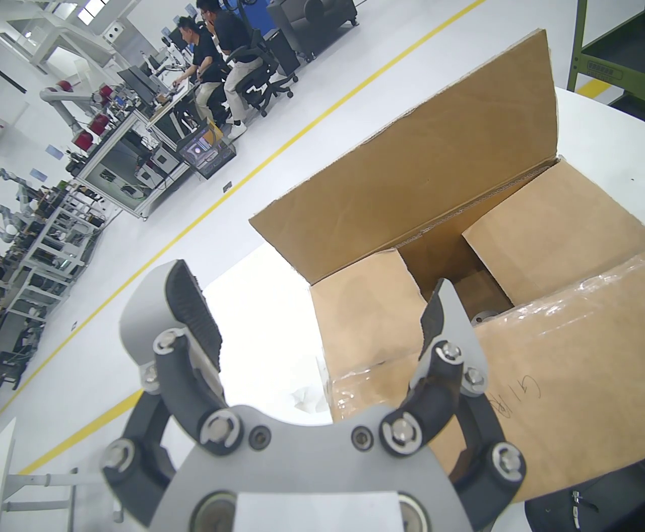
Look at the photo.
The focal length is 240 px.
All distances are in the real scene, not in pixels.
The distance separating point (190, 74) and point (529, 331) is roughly 393.8 cm.
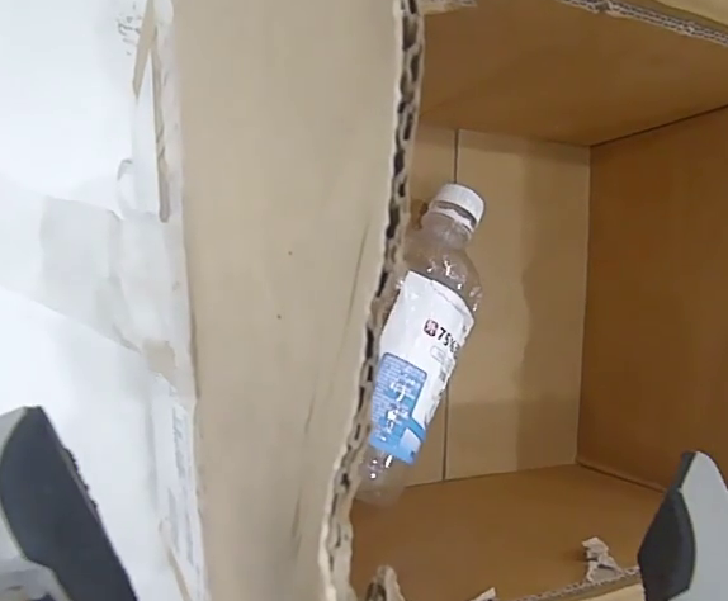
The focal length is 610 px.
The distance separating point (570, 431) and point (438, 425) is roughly 11.5 cm.
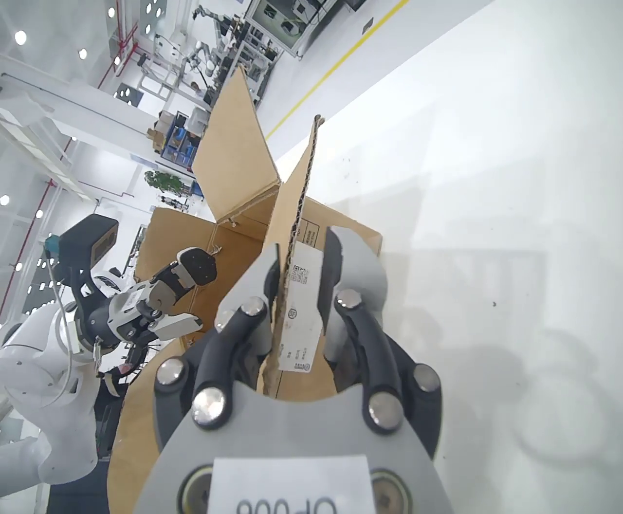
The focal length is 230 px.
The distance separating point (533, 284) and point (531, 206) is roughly 6.5 cm.
